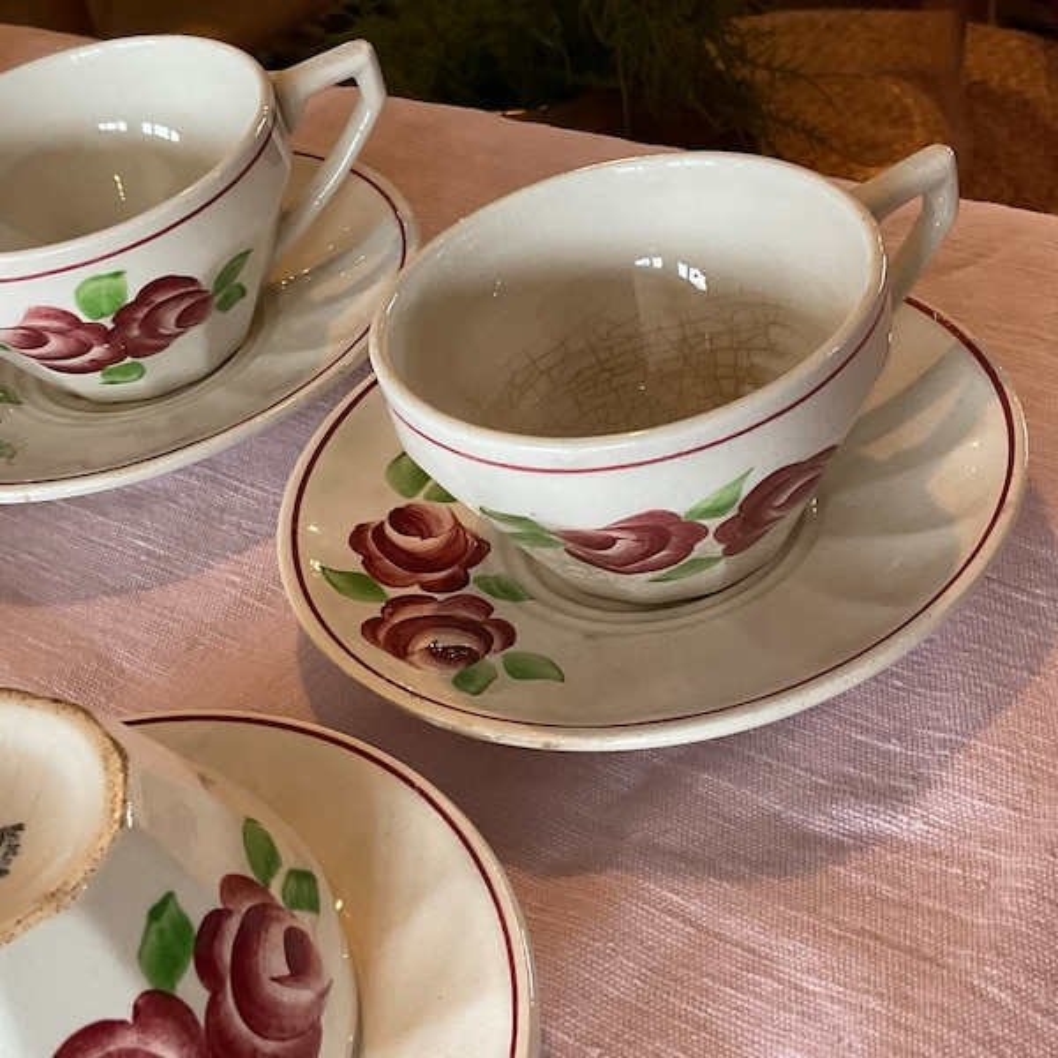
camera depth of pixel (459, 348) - 461 mm
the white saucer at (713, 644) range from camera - 416 mm
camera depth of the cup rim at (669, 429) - 386 mm
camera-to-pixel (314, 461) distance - 474 mm
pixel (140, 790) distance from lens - 338 mm
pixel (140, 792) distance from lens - 338 mm
